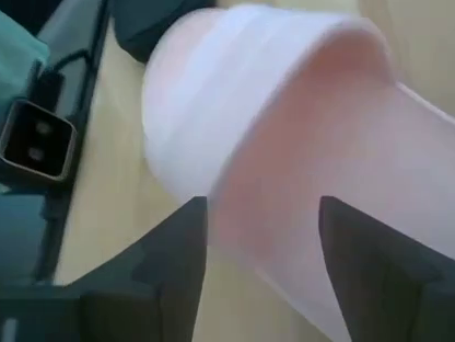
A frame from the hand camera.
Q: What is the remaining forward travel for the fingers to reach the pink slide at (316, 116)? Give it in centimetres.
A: 5.6 cm
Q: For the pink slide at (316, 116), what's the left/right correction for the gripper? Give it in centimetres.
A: right by 2.6 cm
